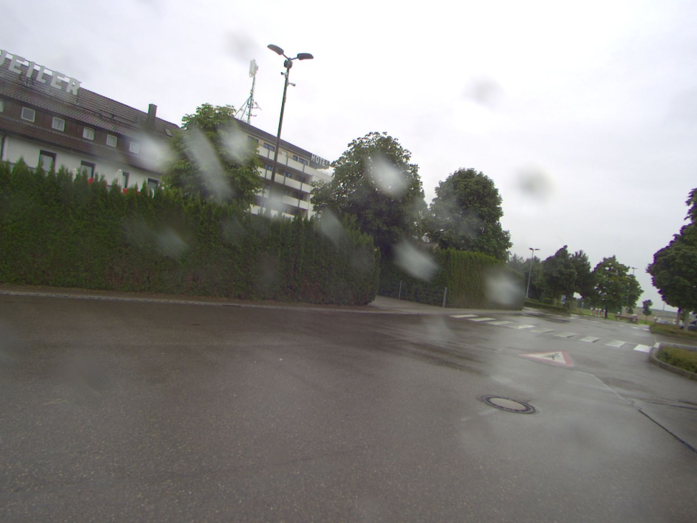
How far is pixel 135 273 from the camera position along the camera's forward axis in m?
12.1

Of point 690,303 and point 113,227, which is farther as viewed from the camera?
point 690,303

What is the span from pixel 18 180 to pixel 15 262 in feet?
6.30

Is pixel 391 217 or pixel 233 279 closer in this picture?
pixel 233 279

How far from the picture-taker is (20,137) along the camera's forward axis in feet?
92.6

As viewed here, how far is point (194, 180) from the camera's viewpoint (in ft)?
50.4

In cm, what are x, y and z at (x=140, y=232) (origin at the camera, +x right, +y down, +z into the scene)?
(-583, -77, 1204)

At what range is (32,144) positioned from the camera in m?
29.2

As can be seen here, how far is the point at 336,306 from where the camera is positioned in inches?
632

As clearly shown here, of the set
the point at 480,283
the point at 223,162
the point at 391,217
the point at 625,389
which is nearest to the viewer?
the point at 625,389

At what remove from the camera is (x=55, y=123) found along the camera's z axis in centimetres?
3064

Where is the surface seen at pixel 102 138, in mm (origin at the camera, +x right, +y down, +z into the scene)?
(-18880, -9033, 33166)

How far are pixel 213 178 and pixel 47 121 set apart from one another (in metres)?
22.7

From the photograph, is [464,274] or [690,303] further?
[690,303]

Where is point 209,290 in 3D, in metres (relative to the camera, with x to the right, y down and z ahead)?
(-4.28, 0.87, 13.25)

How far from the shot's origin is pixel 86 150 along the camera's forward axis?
104ft

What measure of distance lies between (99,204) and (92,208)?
0.21m

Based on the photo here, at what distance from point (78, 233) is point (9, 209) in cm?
149

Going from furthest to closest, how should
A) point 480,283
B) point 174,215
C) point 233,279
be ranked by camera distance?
point 480,283 → point 233,279 → point 174,215

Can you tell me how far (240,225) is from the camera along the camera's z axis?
45.1ft

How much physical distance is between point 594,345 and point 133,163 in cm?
3415

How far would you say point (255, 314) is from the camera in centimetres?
1412

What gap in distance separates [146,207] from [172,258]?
154 cm
